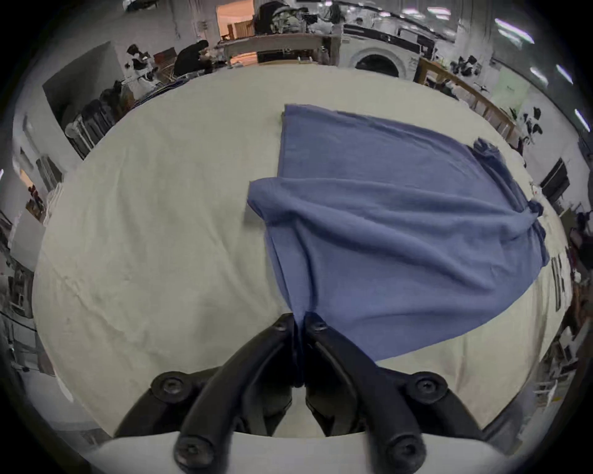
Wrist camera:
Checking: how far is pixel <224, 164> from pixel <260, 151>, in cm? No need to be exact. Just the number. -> 5
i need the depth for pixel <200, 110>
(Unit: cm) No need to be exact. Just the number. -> 27
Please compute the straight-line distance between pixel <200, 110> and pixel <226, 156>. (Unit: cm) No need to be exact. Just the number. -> 21
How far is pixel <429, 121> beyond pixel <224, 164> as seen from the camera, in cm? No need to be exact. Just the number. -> 10
